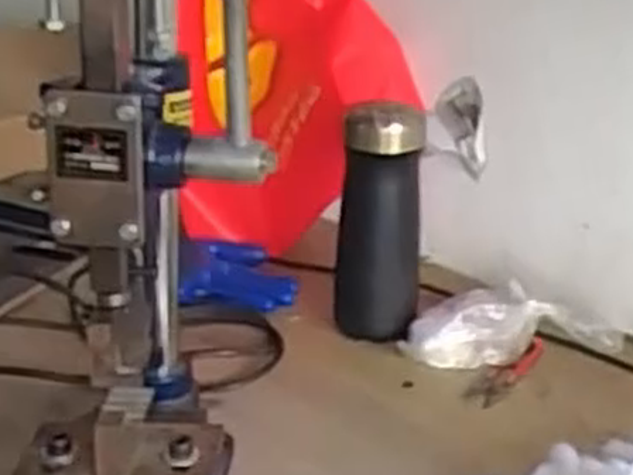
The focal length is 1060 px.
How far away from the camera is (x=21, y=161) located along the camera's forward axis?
1.25 m

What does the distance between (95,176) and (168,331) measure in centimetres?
22.0

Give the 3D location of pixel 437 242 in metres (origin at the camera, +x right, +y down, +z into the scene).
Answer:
(0.131, 0.005, 1.127)

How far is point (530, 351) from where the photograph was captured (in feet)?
3.04

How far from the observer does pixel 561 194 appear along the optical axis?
1.00m

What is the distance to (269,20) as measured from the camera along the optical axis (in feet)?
3.64

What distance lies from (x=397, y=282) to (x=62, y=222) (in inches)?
13.74

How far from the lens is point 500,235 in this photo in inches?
41.62

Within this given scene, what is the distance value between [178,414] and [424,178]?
0.42 metres

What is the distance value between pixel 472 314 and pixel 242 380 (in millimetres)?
199

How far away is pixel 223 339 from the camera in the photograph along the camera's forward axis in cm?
93.0

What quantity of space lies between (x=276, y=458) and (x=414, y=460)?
100mm

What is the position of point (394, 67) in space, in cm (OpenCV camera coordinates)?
(8.2, -17.6, 108.1)

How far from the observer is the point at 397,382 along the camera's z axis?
88.7 cm

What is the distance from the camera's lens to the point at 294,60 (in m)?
1.10

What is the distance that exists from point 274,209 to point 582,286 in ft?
1.15

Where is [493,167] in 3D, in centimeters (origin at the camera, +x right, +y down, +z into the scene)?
(17.9, -7.1, 104.8)

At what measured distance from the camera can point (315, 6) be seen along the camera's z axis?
107.1cm
